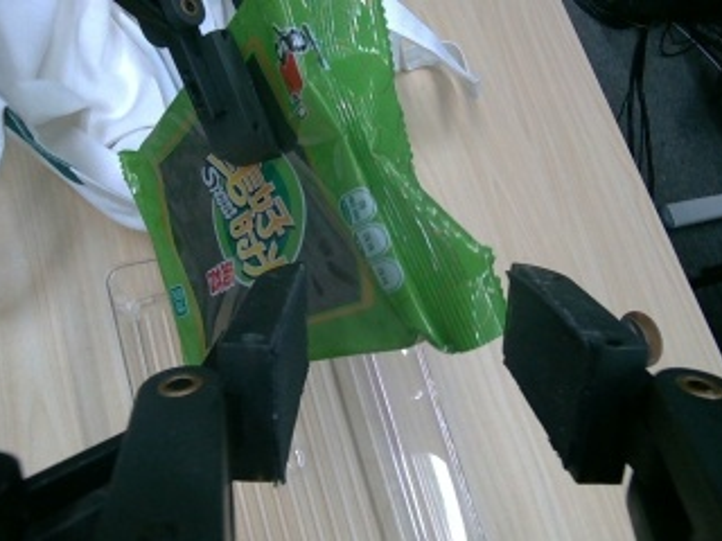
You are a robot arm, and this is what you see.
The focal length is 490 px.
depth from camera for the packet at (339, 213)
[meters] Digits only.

0.135

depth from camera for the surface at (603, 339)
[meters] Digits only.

0.070

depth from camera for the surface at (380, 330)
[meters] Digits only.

0.137

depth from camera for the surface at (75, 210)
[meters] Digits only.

0.326

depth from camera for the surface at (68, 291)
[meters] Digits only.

0.312

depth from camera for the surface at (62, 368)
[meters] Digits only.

0.299

